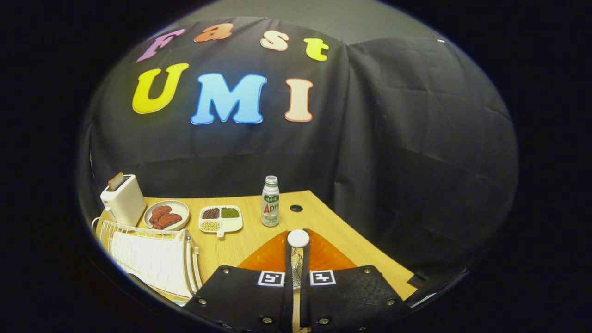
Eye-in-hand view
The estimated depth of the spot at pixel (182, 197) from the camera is 57.4 cm.
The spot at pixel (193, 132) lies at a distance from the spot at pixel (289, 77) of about 61.2 cm.
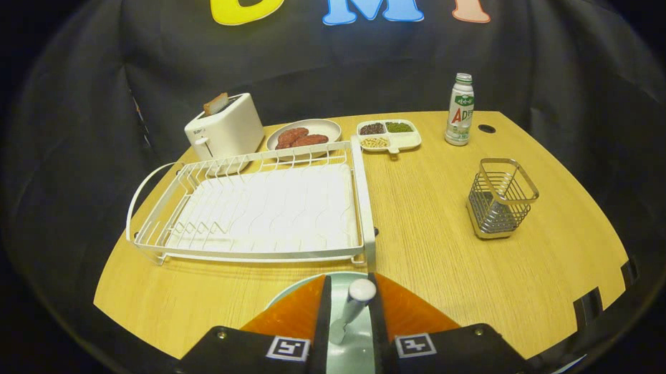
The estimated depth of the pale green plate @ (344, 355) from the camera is 18.0 cm.
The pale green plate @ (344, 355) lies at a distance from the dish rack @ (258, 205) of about 30.9 cm.
